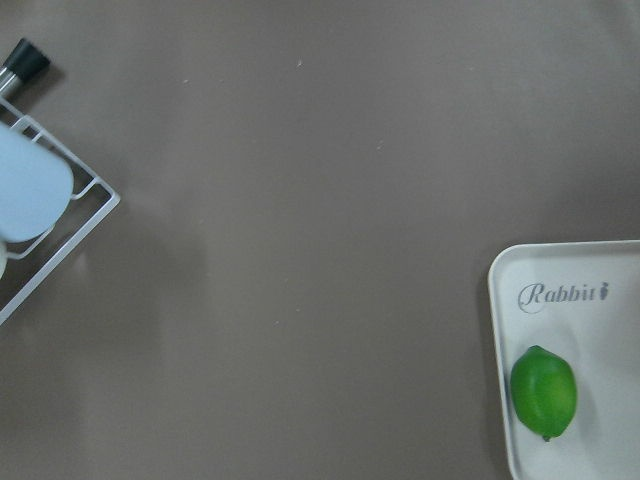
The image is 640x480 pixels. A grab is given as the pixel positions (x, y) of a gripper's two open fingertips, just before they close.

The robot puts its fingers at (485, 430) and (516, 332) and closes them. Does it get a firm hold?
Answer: No

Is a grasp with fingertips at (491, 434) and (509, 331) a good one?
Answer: No

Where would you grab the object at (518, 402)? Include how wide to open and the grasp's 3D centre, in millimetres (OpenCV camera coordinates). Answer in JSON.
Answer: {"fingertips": [[526, 443], [548, 342]], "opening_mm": 87, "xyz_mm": [185, 127, 396]}

